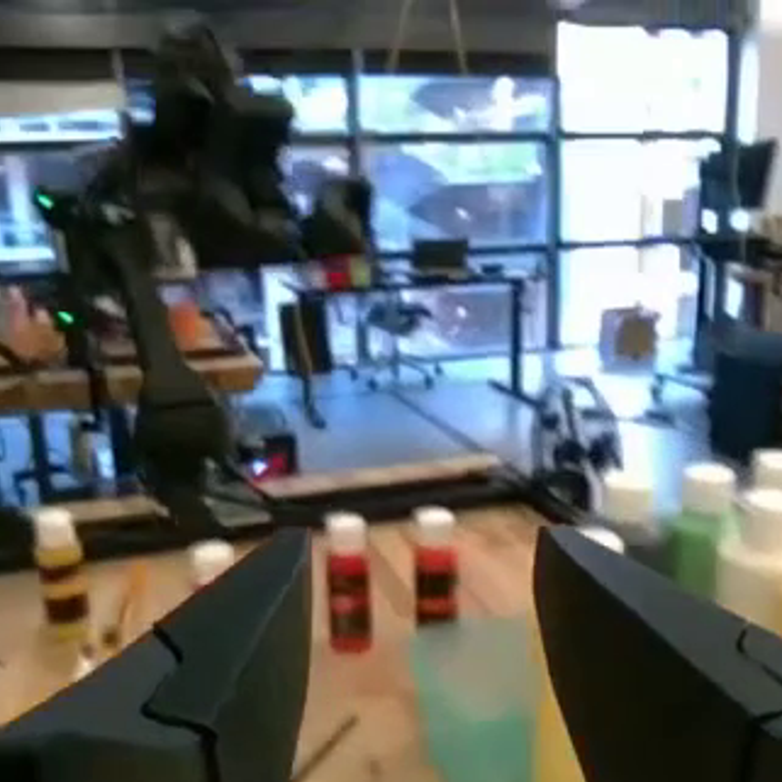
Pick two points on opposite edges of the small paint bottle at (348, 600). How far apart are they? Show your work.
True span ≈ 10.4 cm
Opposite edges: (345, 512), (351, 651)
Span in the image = √((351 - 345)² + (651 - 512)²) = 139 px
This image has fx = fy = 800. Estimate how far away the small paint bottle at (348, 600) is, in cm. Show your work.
Distance from the camera = focal length · true span / span in the image = 800 · 10.4 / 139 = 59.9 cm
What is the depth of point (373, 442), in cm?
385.2
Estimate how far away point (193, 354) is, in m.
1.923
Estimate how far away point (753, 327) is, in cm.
350.8
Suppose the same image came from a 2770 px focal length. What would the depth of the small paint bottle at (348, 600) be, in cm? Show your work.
Distance from the camera = focal length · true span / span in the image = 2770 · 10.4 / 139 = 207.3 cm
